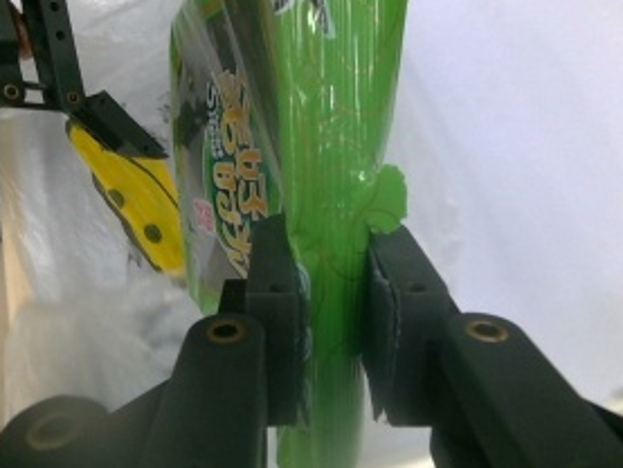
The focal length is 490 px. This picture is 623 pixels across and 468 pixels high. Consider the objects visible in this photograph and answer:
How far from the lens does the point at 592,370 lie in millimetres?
309

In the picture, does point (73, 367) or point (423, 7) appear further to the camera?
point (423, 7)

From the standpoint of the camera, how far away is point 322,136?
0.082 metres

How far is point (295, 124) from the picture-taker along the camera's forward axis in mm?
82

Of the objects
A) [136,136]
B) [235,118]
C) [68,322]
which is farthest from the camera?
[68,322]

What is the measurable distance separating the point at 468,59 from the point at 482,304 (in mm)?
178

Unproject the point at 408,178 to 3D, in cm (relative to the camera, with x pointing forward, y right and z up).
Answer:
(33.7, 6.5, 3.8)

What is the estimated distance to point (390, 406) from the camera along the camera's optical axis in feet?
0.262

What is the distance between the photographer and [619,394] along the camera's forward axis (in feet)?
1.002

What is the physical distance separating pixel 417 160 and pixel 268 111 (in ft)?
0.869

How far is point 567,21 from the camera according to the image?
0.369 metres

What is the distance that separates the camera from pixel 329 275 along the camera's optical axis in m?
0.088

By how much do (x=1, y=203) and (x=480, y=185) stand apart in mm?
336

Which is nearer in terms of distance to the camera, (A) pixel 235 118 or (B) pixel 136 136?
(A) pixel 235 118

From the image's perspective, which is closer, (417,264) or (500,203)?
(417,264)

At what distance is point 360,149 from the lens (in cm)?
8.4

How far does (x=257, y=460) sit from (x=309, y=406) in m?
0.044

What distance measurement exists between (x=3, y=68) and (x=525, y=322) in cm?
31.5

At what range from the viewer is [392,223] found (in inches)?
3.69

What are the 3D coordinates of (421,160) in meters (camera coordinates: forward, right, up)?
(0.341, 0.075, 0.051)

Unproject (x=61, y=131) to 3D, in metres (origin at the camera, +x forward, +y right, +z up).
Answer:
(0.340, -0.180, 0.074)

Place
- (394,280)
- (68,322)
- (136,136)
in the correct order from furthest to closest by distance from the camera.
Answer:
(68,322) > (136,136) > (394,280)

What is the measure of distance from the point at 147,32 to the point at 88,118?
0.518 feet
